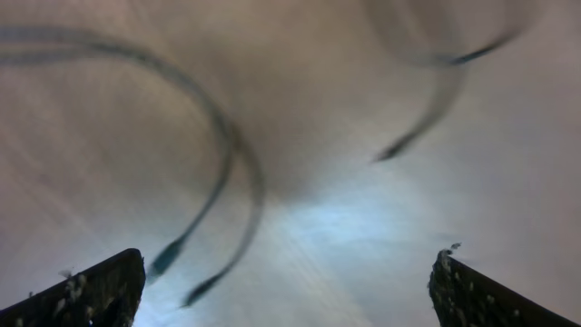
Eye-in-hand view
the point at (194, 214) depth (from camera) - 29.0 cm
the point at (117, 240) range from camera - 28.5 cm
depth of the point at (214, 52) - 29.1 cm
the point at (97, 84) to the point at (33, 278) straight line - 19.7 cm
